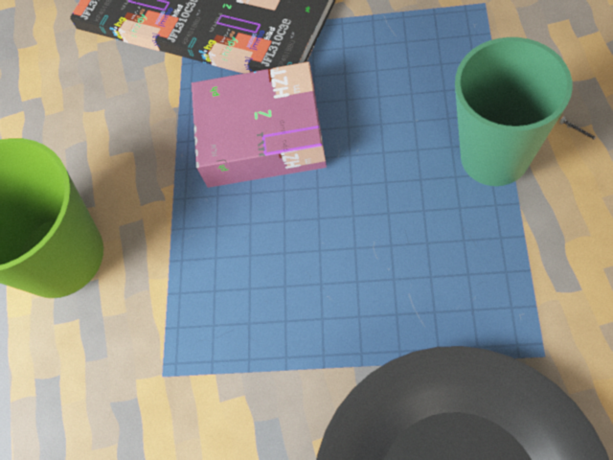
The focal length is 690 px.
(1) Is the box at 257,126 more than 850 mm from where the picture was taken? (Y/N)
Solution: N
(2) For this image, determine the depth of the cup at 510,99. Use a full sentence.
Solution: The cup at 510,99 is at a depth of 458 mm.
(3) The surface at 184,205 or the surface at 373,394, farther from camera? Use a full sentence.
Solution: For the surface at 184,205 versus the surface at 373,394, the deeper object is the surface at 184,205.
